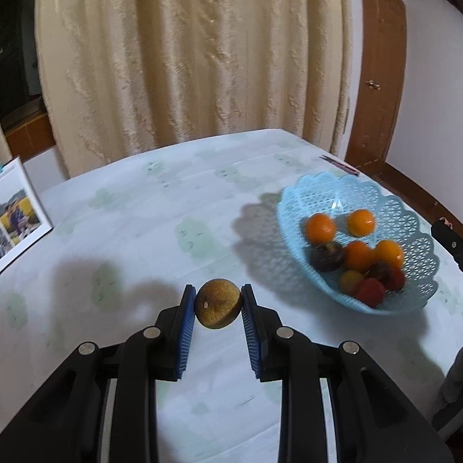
Operator: I need the width of the round brown fruit @ (218, 303). Tell me briefly.
Robot: roughly 2.3 centimetres
Operator: Looking at this photo, what's the depth of the dark fruit @ (327, 256)? Answer in a sentence.
Robot: It's roughly 20.2 centimetres from the lens.
Operator: Which is closer to the camera if you compare the light blue lattice basket and the round brown fruit @ (218, 303)? Answer in a sentence.
Robot: The round brown fruit is nearer.
